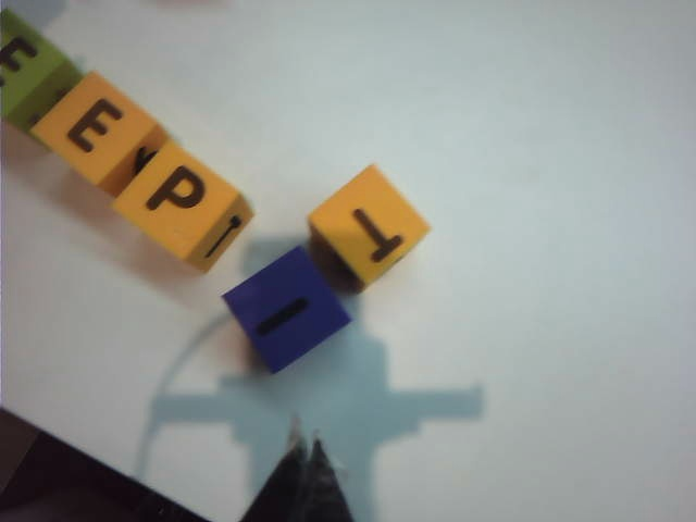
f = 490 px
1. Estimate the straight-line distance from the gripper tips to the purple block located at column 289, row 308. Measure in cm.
About 17.1 cm.
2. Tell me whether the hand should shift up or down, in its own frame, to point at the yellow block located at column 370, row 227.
Down.
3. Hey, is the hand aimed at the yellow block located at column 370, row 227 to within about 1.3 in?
No.
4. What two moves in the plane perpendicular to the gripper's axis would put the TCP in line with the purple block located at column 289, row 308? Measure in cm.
Left 2.9 cm, down 7.9 cm.
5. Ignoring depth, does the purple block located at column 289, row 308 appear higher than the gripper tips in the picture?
Yes.
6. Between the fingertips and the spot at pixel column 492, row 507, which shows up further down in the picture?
The spot at pixel column 492, row 507.
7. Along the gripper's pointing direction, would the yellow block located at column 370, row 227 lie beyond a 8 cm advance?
Yes.
